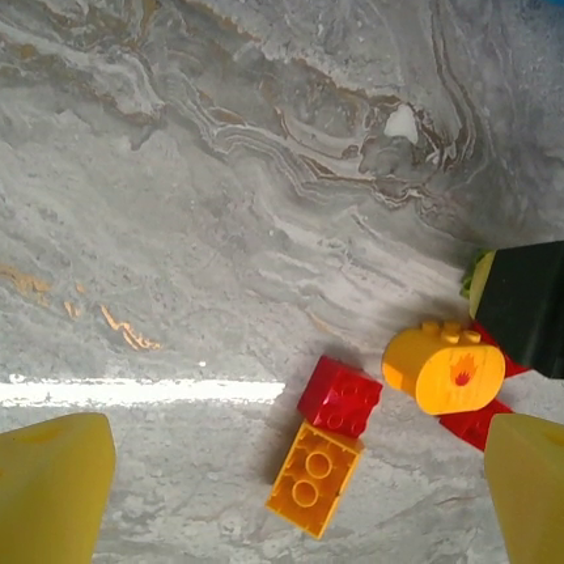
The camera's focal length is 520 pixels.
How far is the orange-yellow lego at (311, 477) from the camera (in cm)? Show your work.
True size ≈ 3.2 cm
Opposite edges: (284, 464), (342, 492)
Size in pixels = sqrt((342 - 284)^2 + (492 - 464)^2) = 64 px
Distance from the camera = focal length * true size / size in pixels = 520 * 3.2 / 64 = 26.0 cm
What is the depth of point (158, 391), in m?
0.238
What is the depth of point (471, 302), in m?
0.265
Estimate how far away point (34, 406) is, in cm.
21.6
